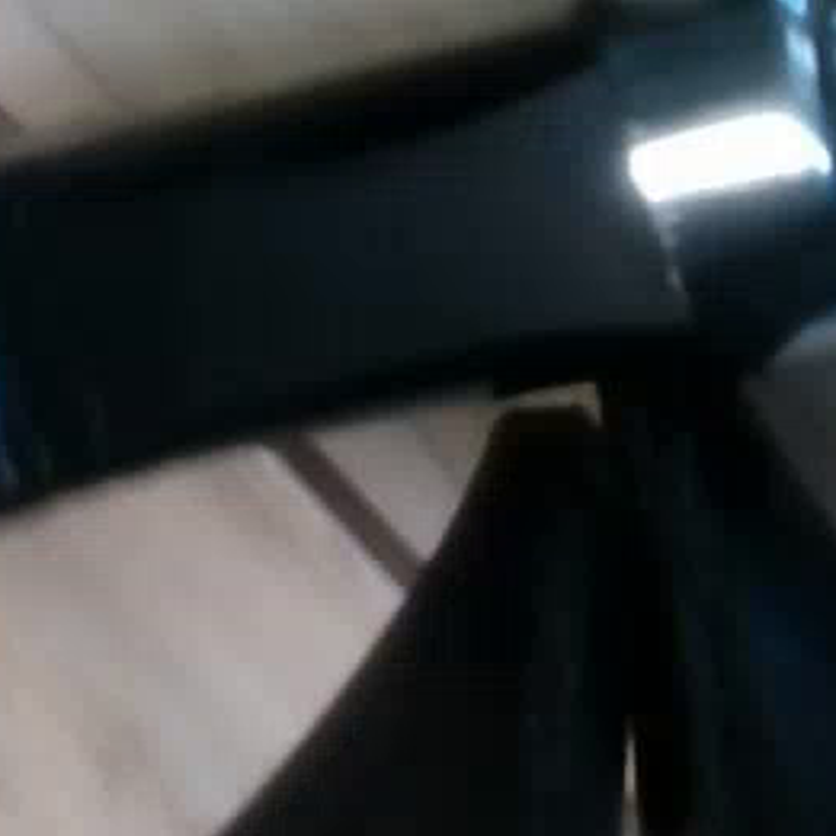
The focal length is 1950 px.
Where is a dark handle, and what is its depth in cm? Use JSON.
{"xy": [4, 331], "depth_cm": 12.4}
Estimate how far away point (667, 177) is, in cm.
10.4
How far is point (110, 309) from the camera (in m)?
0.120
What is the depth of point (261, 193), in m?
0.115
